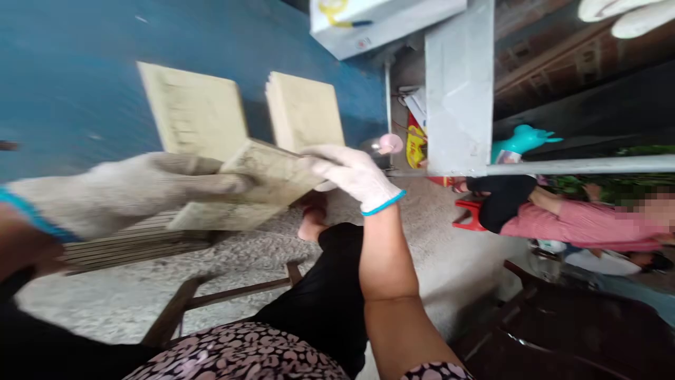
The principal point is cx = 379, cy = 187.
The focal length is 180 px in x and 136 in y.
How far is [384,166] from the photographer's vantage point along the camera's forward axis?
0.604 meters

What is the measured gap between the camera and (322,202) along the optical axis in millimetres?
653

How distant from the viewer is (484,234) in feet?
5.057

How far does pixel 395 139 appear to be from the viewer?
0.452m

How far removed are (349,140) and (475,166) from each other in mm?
356

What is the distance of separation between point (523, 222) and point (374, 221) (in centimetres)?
103.1

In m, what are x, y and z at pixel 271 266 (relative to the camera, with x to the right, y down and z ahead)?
(-0.368, 0.357, 0.603)

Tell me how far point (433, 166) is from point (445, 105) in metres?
0.175

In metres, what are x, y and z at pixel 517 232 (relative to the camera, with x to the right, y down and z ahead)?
(0.742, 0.330, 0.955)

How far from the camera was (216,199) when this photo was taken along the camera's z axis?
0.235 meters

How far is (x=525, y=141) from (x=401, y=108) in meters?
0.740

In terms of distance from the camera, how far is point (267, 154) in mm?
184

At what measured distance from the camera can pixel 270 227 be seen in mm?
596

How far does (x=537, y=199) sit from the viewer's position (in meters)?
0.859

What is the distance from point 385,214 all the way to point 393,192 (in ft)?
0.139

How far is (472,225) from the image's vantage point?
1127mm

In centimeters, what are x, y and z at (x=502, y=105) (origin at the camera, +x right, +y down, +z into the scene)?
(76.3, -65.1, 109.4)

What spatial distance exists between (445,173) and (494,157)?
2.841 ft
